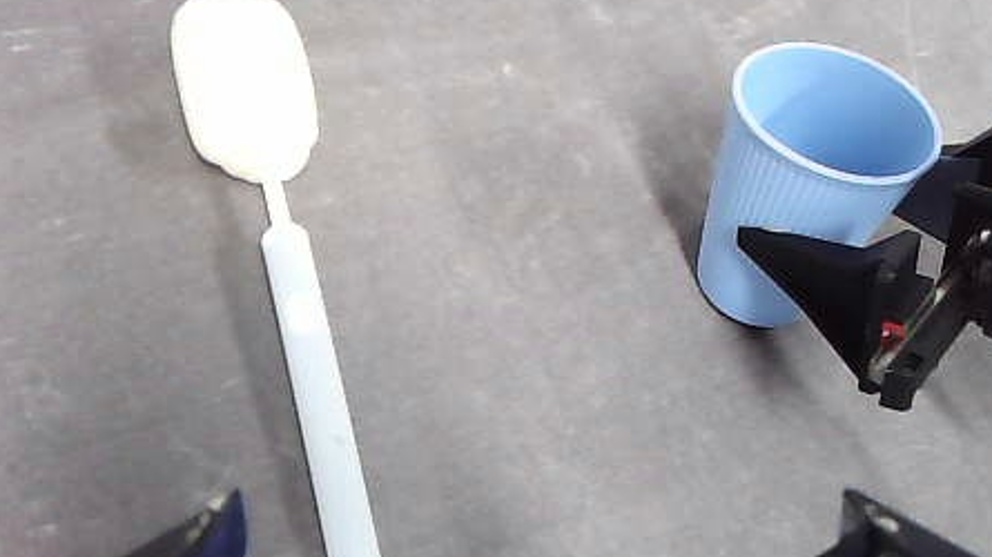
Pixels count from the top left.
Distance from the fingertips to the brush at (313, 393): 10.7 inches.
